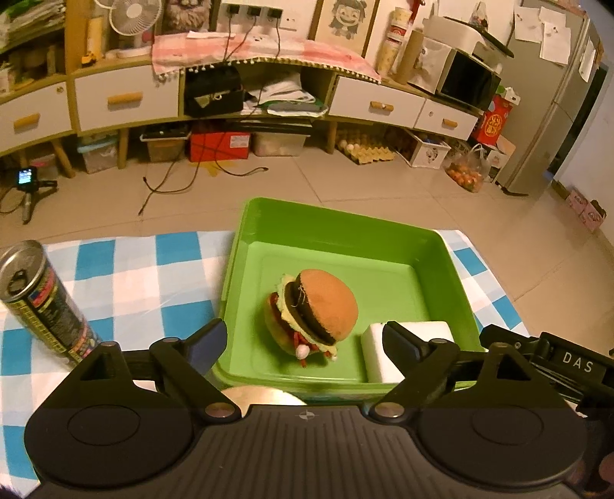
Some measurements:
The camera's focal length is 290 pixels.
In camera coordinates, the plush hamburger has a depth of 0.217 m.
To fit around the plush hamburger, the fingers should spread 0.068 m.
